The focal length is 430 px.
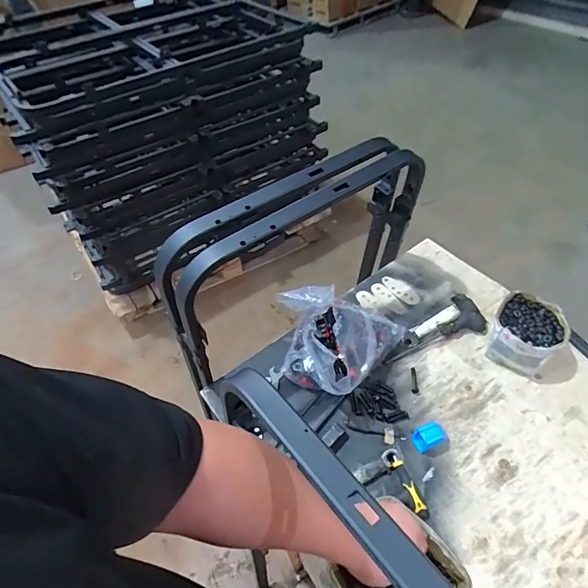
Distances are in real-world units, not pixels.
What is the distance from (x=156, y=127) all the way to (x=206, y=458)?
49.59 inches

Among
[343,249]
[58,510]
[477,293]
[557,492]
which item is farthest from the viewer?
[343,249]

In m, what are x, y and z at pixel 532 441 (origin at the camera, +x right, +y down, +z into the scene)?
(0.378, 0.235, 0.691)

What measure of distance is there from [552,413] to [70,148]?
143.9 cm

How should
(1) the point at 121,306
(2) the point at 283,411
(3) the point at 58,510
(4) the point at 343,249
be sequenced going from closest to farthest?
(3) the point at 58,510 < (2) the point at 283,411 < (1) the point at 121,306 < (4) the point at 343,249

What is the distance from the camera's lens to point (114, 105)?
4.258ft

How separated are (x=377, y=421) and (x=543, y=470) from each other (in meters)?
0.256

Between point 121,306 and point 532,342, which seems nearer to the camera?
point 532,342

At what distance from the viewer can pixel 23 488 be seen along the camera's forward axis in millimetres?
208

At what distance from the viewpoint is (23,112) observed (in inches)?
52.46

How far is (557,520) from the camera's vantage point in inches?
24.23

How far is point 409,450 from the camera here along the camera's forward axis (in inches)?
26.95

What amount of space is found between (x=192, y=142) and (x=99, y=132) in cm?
28.5

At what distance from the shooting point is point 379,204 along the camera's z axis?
884 millimetres

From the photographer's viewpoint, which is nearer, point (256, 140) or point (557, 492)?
point (557, 492)

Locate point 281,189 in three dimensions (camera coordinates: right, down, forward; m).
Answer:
(-0.020, -0.159, 0.661)

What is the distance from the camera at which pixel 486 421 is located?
0.715 metres

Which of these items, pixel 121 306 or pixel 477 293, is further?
pixel 121 306

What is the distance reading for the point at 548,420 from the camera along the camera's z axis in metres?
0.712

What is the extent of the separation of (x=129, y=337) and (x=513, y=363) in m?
1.464

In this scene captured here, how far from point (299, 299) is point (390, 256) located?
285 millimetres

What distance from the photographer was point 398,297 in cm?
88.8

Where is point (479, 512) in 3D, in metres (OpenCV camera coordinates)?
(0.266, 0.314, 0.624)
